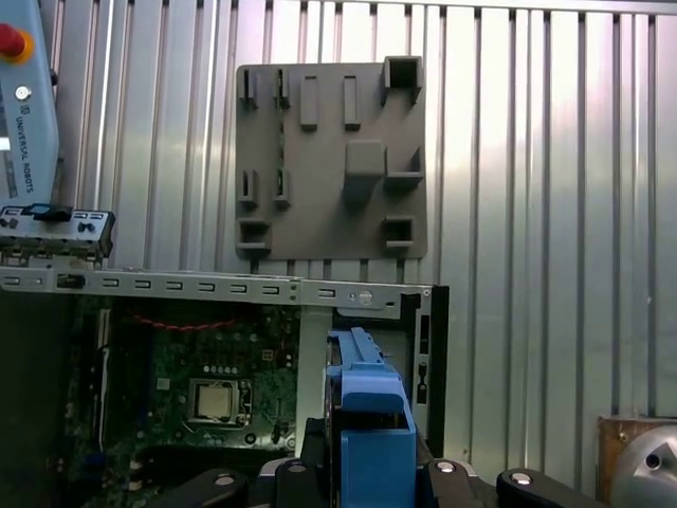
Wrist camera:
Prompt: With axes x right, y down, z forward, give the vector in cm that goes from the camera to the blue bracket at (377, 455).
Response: 1.0, 5.3, 11.2

